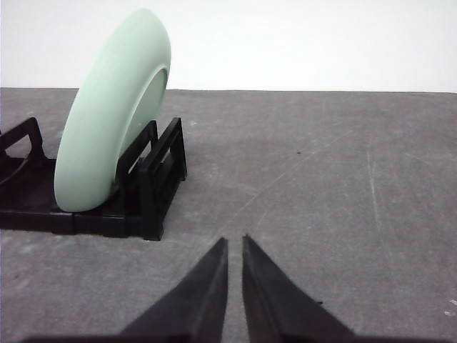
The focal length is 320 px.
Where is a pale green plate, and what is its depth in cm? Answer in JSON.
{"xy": [119, 96], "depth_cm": 23.1}
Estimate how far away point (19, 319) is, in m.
0.235
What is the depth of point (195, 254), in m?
0.290
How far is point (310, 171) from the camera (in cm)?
41.0
